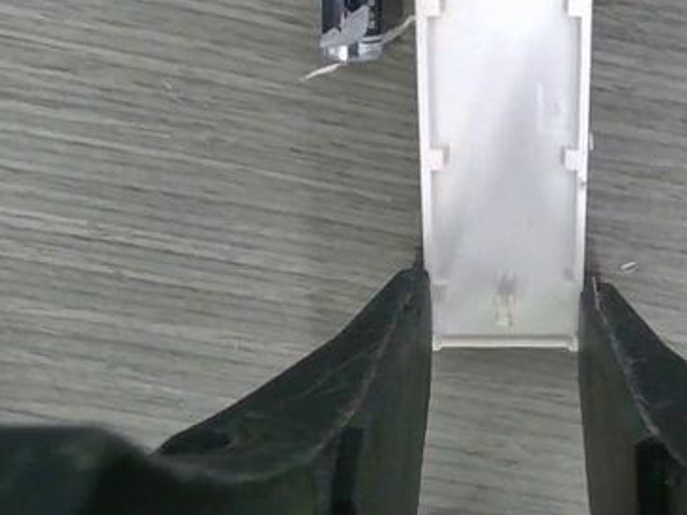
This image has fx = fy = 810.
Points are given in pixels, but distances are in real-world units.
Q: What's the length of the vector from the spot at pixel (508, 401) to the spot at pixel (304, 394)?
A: 0.076 m
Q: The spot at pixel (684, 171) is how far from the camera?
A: 0.136 m
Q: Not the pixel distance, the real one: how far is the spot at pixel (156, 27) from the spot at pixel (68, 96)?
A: 0.021 m
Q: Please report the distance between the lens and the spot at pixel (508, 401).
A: 0.159 m
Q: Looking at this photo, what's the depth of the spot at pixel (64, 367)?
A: 0.174 m
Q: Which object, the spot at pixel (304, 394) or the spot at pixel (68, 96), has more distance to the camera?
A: The spot at pixel (68, 96)
